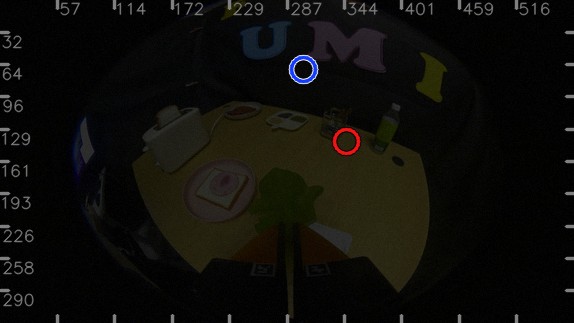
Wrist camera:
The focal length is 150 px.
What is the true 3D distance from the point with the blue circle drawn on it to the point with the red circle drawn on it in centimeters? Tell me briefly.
About 44.6 cm apart.
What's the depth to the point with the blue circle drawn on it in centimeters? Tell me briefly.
The depth is 54.6 cm.
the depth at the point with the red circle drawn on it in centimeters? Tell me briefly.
51.9 cm.
